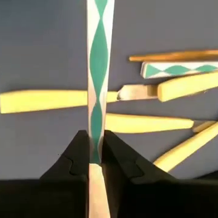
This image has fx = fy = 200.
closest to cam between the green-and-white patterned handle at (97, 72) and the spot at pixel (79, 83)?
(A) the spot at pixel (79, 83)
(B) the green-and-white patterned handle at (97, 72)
B
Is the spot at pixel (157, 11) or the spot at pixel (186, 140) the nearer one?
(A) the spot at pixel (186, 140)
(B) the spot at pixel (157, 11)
B
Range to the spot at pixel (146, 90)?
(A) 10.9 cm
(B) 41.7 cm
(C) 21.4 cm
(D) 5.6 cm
C
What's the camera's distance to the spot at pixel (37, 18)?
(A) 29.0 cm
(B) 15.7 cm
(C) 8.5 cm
B
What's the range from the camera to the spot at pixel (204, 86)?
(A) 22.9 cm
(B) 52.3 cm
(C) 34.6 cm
A
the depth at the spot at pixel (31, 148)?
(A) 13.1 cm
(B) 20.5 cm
B
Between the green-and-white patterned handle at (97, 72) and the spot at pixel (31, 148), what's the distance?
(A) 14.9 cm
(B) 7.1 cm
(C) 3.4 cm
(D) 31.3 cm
A
